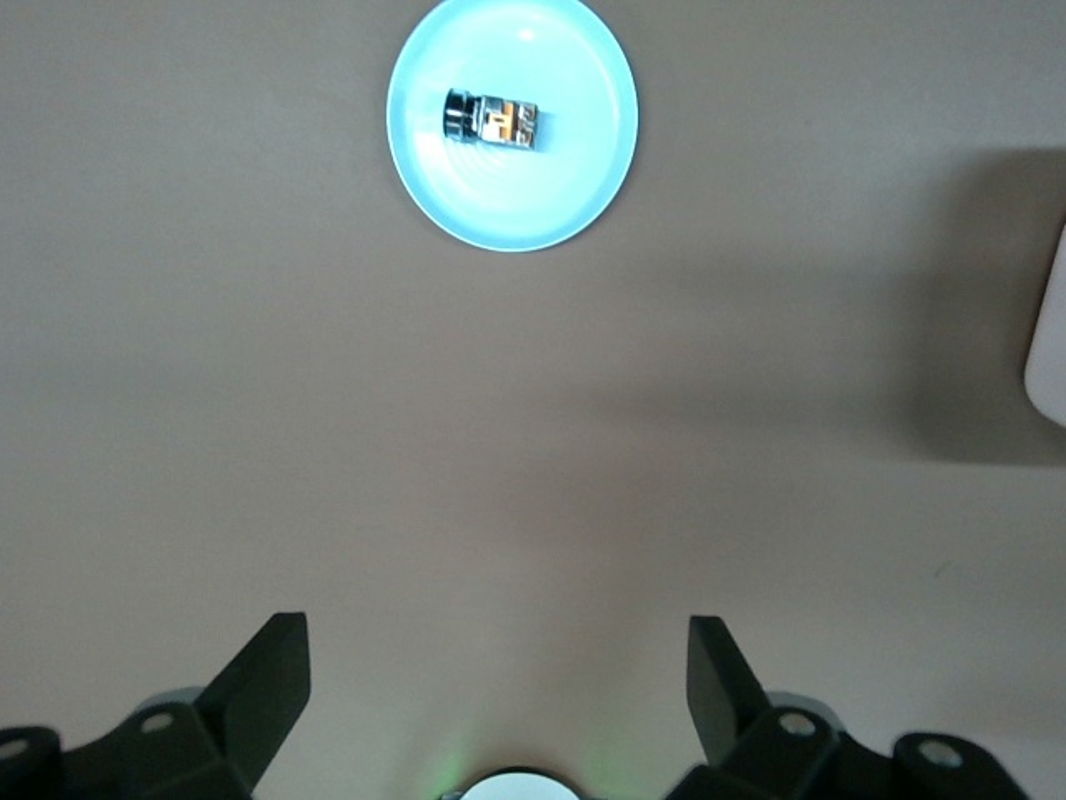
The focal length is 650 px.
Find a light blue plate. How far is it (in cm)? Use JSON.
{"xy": [550, 54], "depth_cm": 47.1}
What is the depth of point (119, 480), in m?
0.595
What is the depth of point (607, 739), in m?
0.669
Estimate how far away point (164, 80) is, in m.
0.489
